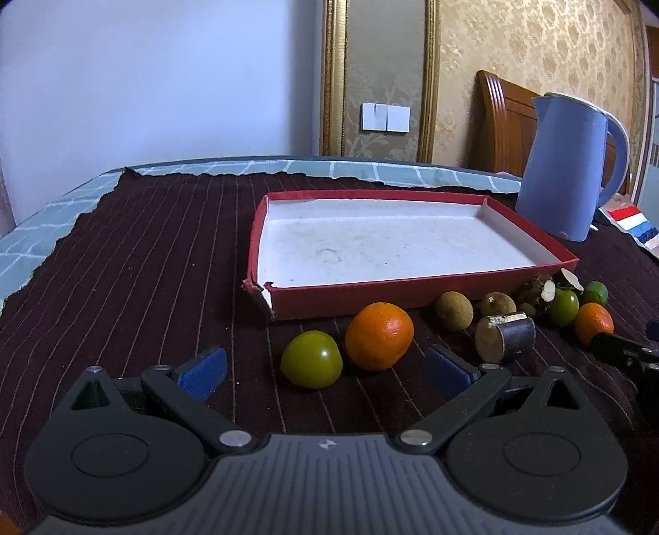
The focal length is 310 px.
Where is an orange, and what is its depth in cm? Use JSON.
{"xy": [379, 336], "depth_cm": 16.5}
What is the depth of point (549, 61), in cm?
93.3
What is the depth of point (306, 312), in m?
0.206
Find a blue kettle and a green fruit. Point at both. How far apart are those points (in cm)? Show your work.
Blue kettle: pixel (571, 165), depth ≈ 33.5 cm
Green fruit: pixel (311, 359), depth ≈ 15.8 cm
Offset across the image ≈ 42.8 cm
Depth offset = 33.5 - 15.8 = 17.7 cm
Distance = √(offset across the image² + depth offset²) = √(42.8² + 17.7²) = 46.3 cm
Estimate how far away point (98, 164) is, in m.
0.785
